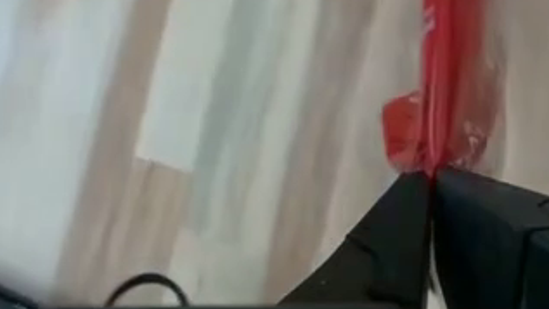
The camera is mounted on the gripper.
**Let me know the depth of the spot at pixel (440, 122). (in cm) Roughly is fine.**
10 centimetres

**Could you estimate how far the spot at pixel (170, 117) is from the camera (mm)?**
332 millimetres

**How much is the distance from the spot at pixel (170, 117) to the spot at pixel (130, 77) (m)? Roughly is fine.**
0.04 metres

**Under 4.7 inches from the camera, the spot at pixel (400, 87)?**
No

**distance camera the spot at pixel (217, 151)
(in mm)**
317 millimetres

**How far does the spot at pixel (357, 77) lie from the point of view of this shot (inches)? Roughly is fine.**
11 inches

